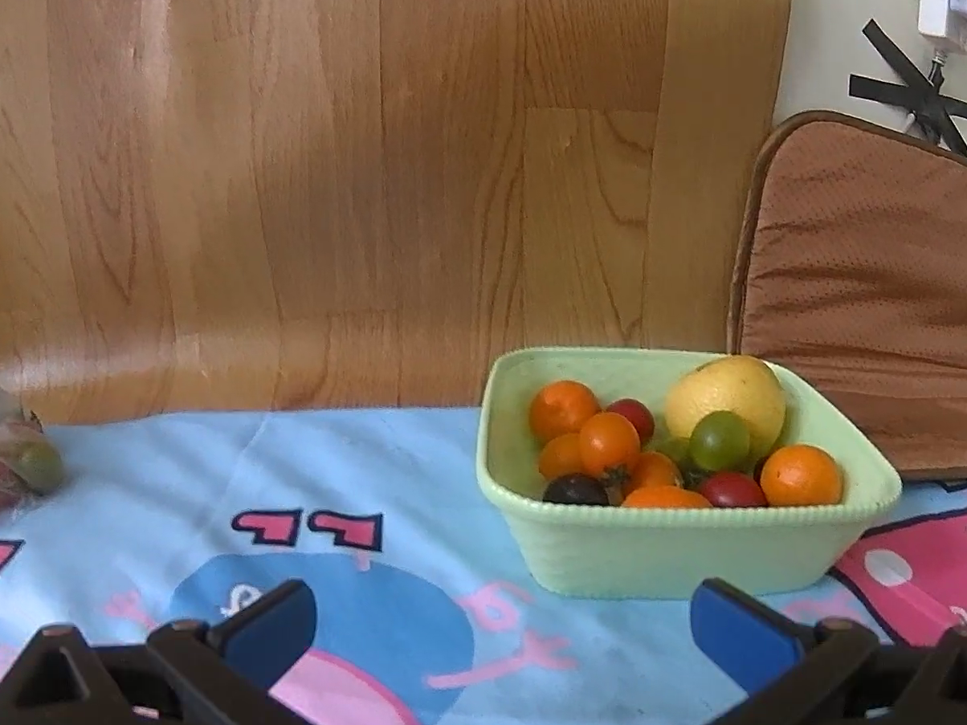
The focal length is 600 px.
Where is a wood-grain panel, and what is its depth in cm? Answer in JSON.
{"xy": [335, 135], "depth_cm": 33.7}
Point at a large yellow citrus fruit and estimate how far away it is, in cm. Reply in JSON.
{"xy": [724, 396], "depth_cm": 28.1}
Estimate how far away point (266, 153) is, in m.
0.34
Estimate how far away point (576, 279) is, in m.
0.41
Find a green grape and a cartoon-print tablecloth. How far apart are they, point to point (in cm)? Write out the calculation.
Green grape: at (720, 439), depth ~ 26.2 cm
Cartoon-print tablecloth: at (377, 474), depth ~ 31.3 cm
Gap in the image plane ~ 16.7 cm
Depth gap = 31.3 - 26.2 = 5.1 cm
Straight-line distance = sqrt(gap in the image plane**2 + depth gap**2) = sqrt(16.7**2 + 5.1**2) = 17.5 cm
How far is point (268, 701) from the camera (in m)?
0.07
